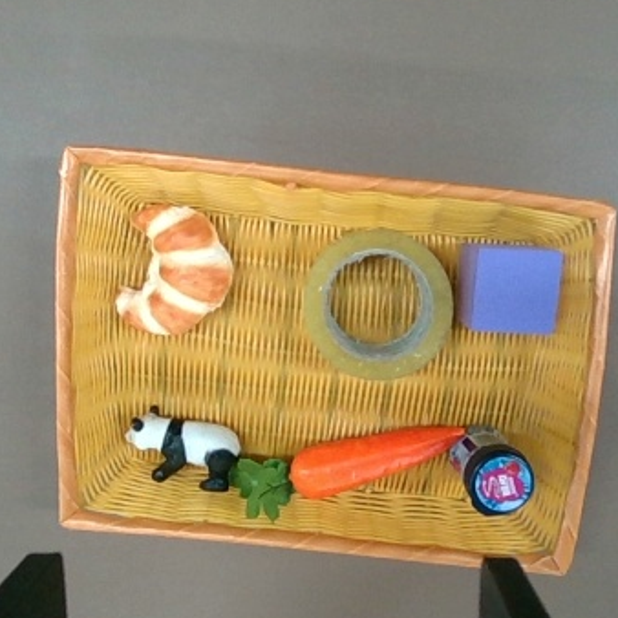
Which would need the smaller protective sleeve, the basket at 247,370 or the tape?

the tape

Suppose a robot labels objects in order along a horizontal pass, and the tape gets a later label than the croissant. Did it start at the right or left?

left

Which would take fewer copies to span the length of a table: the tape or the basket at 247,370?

the basket

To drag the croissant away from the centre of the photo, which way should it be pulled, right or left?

left

